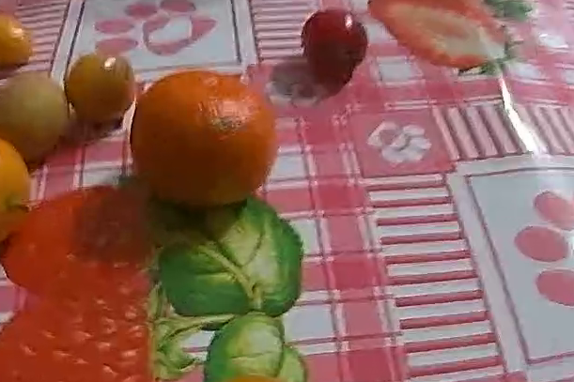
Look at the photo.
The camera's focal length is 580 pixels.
camera range to the big orange located at 204,145 (cm)	14.1
the big orange located at 204,145 width (cm)	3.8
